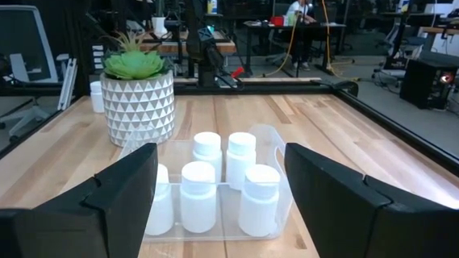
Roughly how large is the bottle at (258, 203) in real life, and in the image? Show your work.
Physical span ≈ 7.6 cm
Edge pixels: (256, 236), (261, 165)
Apparent span = √((261 - 256)² + (236 - 165)²) = 71 px
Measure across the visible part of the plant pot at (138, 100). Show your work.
Physical span ≈ 12.2 cm
Edge pixels: (104, 110), (173, 107)
Apparent span = √((173 - 104)² + (110 - 107)²) = 69 px
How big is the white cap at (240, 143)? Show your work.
Physical span ≈ 3.3 cm
Edge pixels: (228, 143), (255, 143)
Apparent span = 255 - 228 = 27 px
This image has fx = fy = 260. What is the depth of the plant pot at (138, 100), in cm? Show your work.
Depth = focal length × physical span / apparent span = 260 × 12.2 / 69 = 46.0 cm
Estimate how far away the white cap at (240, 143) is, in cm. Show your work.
Depth = focal length × physical span / apparent span = 260 × 3.3 / 27 = 31.8 cm
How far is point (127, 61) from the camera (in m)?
0.442
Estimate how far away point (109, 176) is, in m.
0.073
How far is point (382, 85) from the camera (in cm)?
353.7
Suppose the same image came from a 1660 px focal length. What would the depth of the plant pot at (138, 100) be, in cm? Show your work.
Depth = focal length × physical span / apparent span = 1660 × 12.2 / 69 = 293.5 cm
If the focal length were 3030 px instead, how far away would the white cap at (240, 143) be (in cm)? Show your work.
Depth = focal length × physical span / apparent span = 3030 × 3.3 / 27 = 370.3 cm
